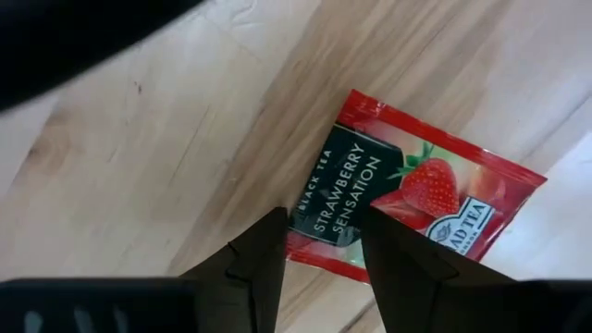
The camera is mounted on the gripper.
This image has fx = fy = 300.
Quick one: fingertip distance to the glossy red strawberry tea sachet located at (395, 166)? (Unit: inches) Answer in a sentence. I estimate 1.2 inches.
